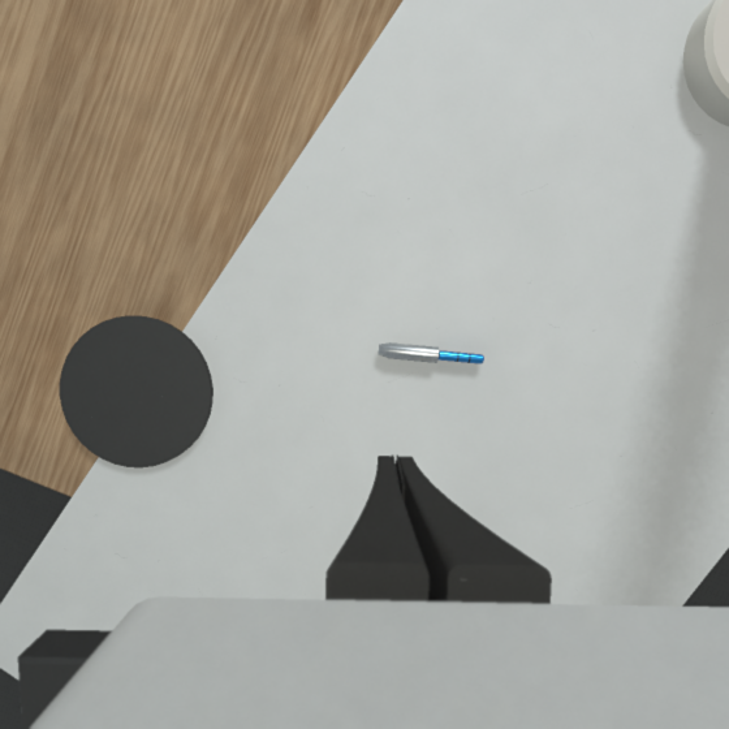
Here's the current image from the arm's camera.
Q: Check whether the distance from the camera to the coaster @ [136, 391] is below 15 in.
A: yes
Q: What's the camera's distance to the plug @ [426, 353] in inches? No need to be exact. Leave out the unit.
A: 11
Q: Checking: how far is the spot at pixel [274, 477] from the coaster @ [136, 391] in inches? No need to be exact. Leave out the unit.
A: 4
